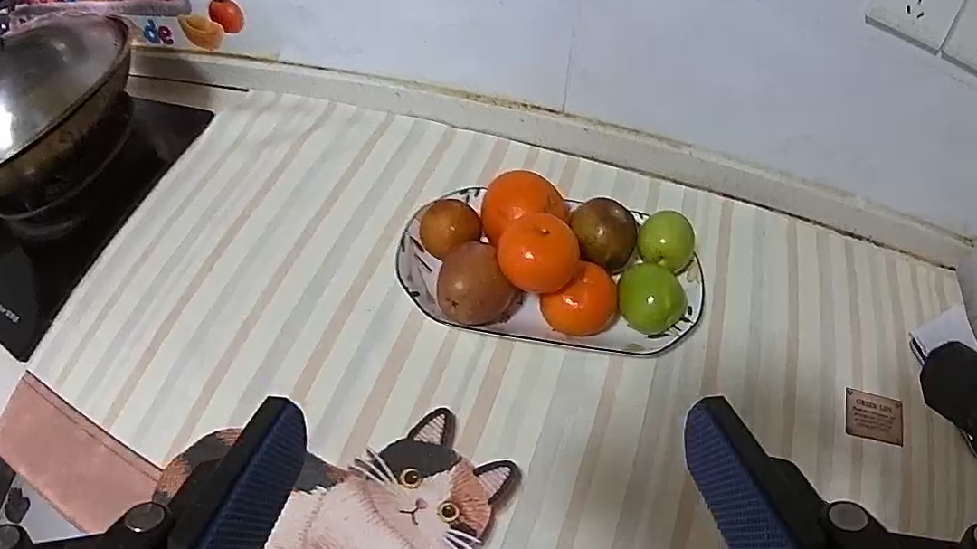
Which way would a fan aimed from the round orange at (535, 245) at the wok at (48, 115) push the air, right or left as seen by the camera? Left
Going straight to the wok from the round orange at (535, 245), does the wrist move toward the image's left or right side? Left
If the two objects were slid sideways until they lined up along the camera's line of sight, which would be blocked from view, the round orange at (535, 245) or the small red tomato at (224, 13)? The small red tomato
